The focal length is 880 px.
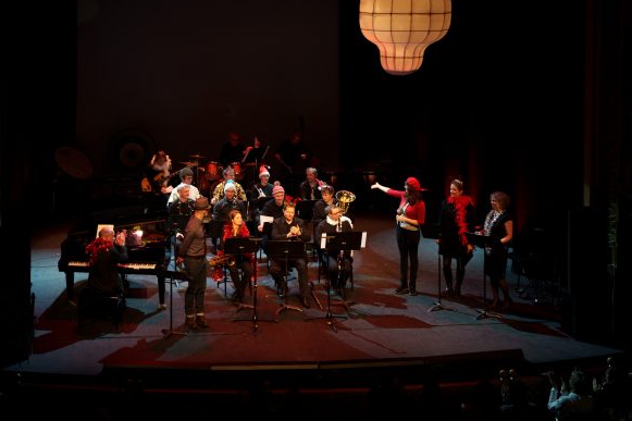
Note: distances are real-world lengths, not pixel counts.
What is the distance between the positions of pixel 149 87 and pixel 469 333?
1038 centimetres

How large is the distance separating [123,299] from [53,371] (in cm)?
168

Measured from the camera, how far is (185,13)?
18.4m

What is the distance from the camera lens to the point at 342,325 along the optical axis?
10.9 metres

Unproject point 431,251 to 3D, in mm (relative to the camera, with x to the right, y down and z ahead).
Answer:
(1950, 699, 14884)

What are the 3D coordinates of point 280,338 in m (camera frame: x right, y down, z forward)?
(-0.42, 1.51, 10.33)

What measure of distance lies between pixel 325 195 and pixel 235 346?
305cm

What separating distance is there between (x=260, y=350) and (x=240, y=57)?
10.1 meters

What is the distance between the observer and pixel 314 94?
62.2 feet

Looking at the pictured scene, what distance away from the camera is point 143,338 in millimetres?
10367

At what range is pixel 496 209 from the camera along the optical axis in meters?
11.3

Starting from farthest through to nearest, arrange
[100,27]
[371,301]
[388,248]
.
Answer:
[100,27] > [388,248] > [371,301]

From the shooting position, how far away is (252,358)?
31.8 feet

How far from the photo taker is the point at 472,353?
377 inches

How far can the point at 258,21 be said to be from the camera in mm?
18622

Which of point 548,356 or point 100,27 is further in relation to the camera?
point 100,27

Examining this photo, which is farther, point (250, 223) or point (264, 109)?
point (264, 109)

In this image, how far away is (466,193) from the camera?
51.6 feet

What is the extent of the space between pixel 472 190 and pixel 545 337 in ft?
17.1

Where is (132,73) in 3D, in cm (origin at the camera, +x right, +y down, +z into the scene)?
(-384, -286, 1839)

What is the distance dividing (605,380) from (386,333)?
3.44 m

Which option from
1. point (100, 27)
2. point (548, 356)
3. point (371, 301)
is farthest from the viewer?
point (100, 27)

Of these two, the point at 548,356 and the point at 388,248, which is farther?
the point at 388,248
